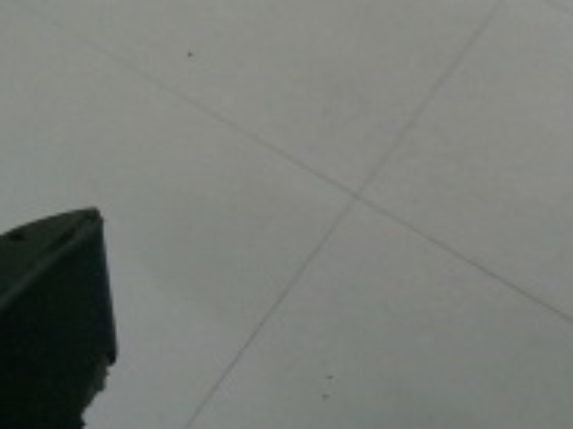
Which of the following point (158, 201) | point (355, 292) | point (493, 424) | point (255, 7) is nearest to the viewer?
point (493, 424)

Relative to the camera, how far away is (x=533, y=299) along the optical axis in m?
0.173

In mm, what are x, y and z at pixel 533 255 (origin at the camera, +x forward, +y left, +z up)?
(178, -67, -11)

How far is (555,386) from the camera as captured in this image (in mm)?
163

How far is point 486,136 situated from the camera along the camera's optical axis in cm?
19.6

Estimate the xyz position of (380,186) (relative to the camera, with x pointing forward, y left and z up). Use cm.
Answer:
(19.5, -2.8, 0.8)

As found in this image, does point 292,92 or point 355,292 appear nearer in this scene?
point 355,292

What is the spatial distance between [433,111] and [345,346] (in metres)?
0.076

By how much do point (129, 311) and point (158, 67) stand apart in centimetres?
8.2

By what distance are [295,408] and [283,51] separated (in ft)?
0.370

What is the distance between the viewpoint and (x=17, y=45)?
242 mm

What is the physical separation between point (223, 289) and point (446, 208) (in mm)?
66

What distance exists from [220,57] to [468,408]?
0.133 meters

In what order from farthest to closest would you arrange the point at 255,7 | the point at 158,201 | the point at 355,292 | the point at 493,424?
the point at 255,7
the point at 158,201
the point at 355,292
the point at 493,424

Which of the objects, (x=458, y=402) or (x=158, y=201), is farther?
(x=158, y=201)

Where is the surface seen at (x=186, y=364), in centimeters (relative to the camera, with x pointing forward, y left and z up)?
(18.4, 2.5, -3.9)

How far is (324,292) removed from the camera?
18.5cm

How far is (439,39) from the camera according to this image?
0.700 ft

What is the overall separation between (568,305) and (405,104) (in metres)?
0.077

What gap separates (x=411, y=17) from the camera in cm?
21.9

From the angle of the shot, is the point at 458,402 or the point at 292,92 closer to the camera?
the point at 458,402

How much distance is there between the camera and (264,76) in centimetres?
21.9

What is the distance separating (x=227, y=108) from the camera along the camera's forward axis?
8.51 inches
